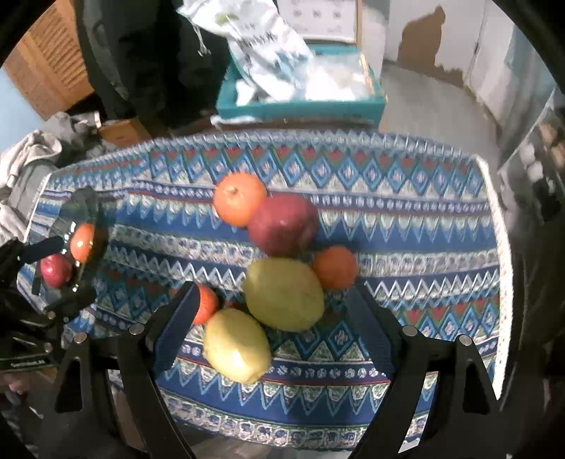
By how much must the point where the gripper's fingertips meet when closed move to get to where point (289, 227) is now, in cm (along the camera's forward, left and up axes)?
(7.4, -1.4, 3.7)

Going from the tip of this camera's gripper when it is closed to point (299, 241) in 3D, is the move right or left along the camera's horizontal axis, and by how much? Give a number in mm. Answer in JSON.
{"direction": "right", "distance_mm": 25}

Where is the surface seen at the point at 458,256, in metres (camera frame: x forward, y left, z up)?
(0.208, -0.243, -0.037)

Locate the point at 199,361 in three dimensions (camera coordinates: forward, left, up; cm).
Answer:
(20.9, 8.6, -15.5)

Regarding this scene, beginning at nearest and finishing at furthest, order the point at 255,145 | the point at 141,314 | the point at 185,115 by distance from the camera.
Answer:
the point at 141,314 < the point at 255,145 < the point at 185,115

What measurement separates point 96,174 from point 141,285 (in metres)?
0.32

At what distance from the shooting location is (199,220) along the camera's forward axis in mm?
281

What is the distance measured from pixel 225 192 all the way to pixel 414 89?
4.306 feet

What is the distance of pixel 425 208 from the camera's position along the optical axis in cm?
24.3

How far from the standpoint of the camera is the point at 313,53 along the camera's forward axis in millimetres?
444

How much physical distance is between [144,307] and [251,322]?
0.15 metres

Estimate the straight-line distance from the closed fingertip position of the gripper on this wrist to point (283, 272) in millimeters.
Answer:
63

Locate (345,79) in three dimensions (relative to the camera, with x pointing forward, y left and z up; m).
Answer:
(0.359, -0.150, 0.310)

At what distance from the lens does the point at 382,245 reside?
0.24 m

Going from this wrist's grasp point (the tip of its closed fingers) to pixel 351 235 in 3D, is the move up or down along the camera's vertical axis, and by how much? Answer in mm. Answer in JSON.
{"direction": "up", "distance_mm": 28}

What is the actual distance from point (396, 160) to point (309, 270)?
20.5 cm

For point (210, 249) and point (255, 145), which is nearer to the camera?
point (210, 249)

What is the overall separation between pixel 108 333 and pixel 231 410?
0.633 ft

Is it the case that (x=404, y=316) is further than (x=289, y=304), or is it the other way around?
(x=404, y=316)

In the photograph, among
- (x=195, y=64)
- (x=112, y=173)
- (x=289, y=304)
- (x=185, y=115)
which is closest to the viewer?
(x=289, y=304)

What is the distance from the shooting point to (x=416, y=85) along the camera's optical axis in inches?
34.60

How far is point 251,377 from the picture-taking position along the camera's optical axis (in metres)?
0.16

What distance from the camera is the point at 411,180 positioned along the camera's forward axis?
0.26 m

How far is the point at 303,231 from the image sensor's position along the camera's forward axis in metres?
0.21

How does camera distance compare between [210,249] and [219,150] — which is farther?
[219,150]

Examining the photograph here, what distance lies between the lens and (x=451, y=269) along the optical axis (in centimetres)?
20.6

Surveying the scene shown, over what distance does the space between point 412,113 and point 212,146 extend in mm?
1014
